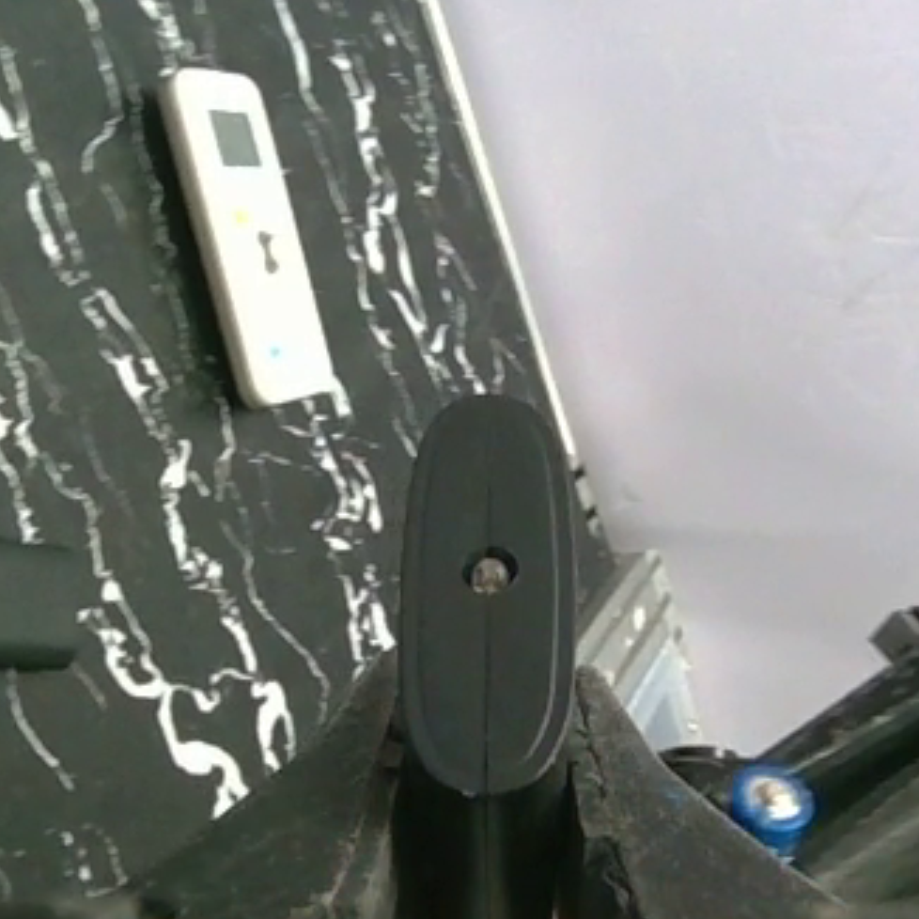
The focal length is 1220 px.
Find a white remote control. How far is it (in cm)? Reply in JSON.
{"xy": [226, 156], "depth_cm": 47.3}
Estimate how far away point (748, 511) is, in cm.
81.9
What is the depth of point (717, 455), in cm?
81.0
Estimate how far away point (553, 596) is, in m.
0.100
